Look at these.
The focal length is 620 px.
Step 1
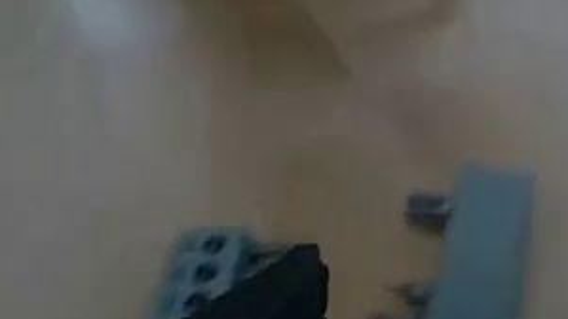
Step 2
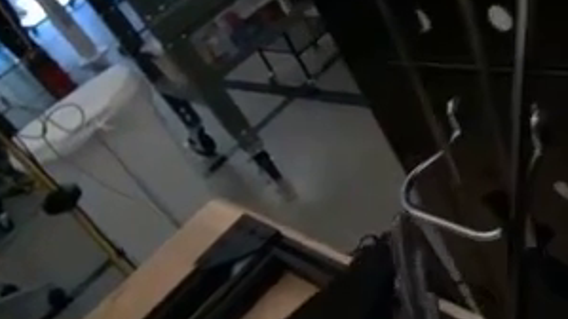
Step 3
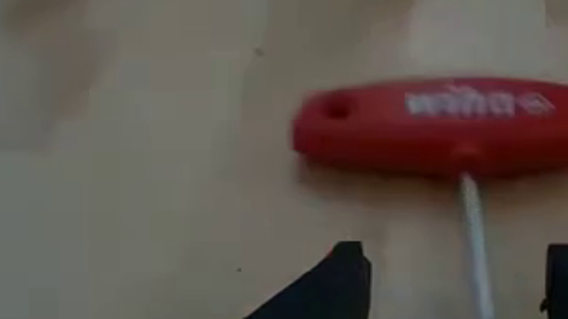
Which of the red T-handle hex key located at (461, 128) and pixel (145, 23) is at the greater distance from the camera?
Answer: In this photo, of the red T-handle hex key located at (461, 128) and pixel (145, 23), the more distant one is pixel (145, 23).
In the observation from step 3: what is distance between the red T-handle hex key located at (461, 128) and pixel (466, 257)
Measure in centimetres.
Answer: distance from the red T-handle hex key located at (461, 128) to pixel (466, 257) is roughly 2.9 centimetres
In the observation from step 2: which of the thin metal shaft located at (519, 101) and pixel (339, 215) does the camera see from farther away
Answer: Between the thin metal shaft located at (519, 101) and pixel (339, 215), the greater distance from the camera belongs to pixel (339, 215).
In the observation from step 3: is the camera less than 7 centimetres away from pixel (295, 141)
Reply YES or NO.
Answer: NO.
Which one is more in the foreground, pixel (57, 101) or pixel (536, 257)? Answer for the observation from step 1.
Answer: From the camera's viewpoint, the closer of pixel (57, 101) and pixel (536, 257) is pixel (536, 257).
